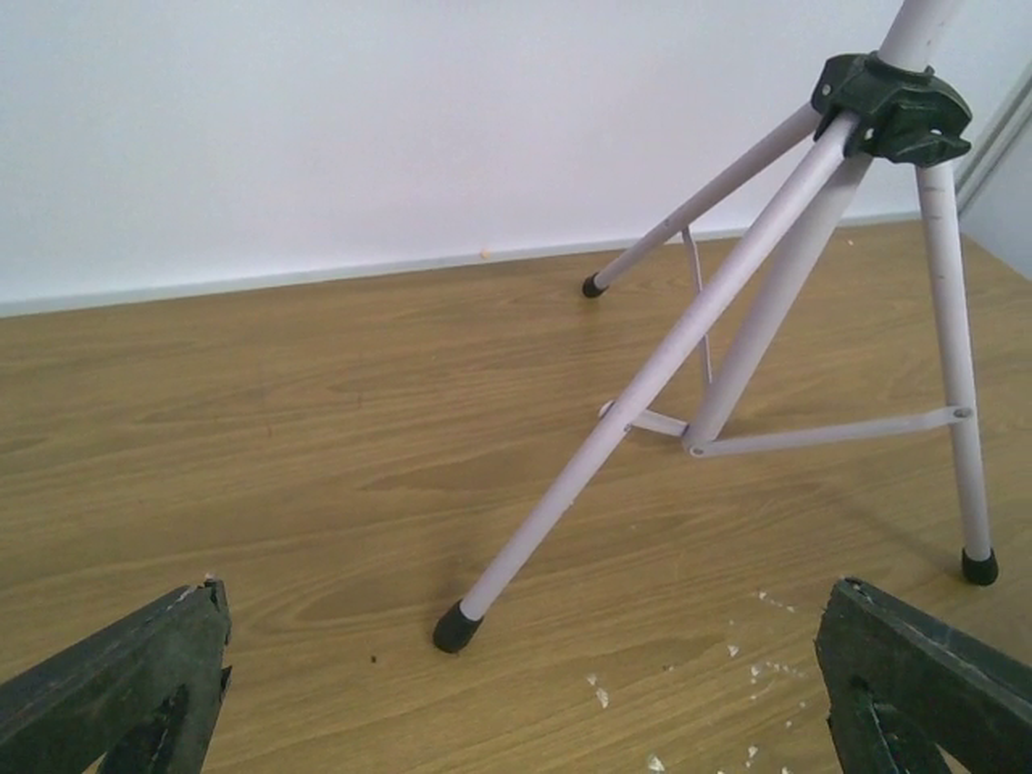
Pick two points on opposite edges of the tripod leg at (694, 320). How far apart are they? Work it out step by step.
Real size ~ 30.7 cm
Edges: (440, 648), (852, 119)
Size in pixels = sqrt((852 - 440)**2 + (648 - 119)**2) = 671 px
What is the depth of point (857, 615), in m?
0.083
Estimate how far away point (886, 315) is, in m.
0.615
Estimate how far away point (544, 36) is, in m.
0.482
